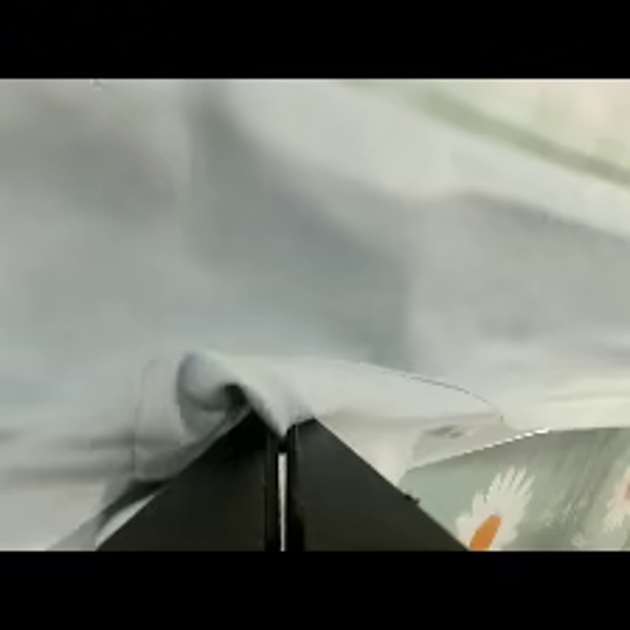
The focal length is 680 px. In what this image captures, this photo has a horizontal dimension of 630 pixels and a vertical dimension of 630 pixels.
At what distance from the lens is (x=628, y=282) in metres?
0.469

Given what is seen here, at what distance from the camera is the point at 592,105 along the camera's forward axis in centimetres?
37.2

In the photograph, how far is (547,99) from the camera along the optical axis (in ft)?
1.132

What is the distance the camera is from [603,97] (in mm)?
375
